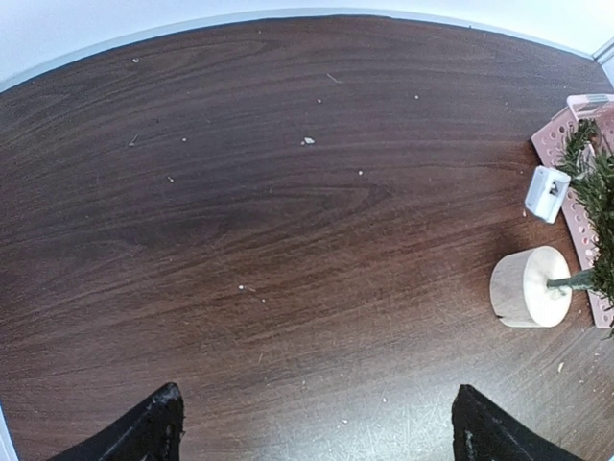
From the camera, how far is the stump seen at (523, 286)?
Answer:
23.7 cm.
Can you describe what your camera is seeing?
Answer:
I see a mostly bare dark brown wood-grain surface with small specks on it, a pink basket with green artificial foliage, a pale round base and a small white object at the right, and my two dark gripper fingers at the bottom.
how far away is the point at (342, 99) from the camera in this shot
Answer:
30.1 cm.
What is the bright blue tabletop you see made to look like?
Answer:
It's dark brown, not blue, and looks like wood.
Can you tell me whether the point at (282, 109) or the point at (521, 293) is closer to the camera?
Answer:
The point at (521, 293).
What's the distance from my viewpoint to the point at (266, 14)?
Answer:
32.2 cm.
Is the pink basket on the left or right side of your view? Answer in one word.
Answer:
Right
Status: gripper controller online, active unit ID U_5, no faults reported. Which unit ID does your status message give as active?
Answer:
U_5
